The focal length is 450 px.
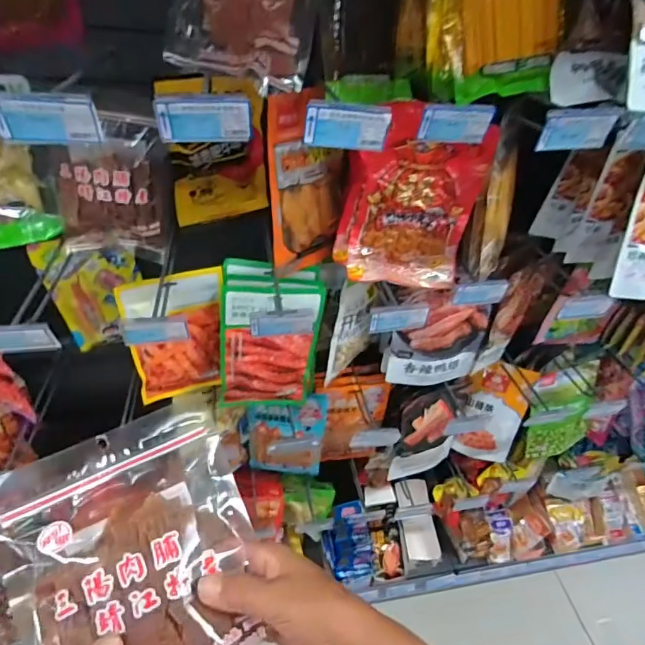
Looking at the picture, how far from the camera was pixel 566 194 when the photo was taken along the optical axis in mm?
791

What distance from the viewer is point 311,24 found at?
51.0 cm

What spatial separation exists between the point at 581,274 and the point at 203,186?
699 mm

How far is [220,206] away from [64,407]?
0.613 meters

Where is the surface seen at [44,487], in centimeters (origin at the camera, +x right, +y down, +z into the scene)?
(-21.7, 12.9, 35.5)

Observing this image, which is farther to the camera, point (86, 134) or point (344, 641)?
point (86, 134)

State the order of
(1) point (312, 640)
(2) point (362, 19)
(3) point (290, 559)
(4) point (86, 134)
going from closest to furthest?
(1) point (312, 640), (3) point (290, 559), (4) point (86, 134), (2) point (362, 19)

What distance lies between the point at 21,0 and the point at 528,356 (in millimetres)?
1080

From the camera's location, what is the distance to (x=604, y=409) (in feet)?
3.069

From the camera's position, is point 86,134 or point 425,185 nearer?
point 86,134

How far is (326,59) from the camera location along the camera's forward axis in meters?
0.539

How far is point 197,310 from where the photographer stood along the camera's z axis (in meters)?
0.739

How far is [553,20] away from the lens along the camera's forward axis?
575 mm

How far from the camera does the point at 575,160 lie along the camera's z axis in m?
0.761

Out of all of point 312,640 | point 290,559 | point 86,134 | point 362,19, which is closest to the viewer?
point 312,640

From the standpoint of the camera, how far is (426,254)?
2.334ft

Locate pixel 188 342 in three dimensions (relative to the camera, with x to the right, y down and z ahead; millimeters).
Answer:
(-226, 35, 767)

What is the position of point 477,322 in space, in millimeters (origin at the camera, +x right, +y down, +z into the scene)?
(287, 1, 842)

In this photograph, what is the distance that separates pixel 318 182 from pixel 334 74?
15.3 cm

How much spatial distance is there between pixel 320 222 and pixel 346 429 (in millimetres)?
479

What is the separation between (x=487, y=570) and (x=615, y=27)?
4.166 ft

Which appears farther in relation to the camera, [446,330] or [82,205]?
[446,330]

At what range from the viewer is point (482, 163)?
0.611m
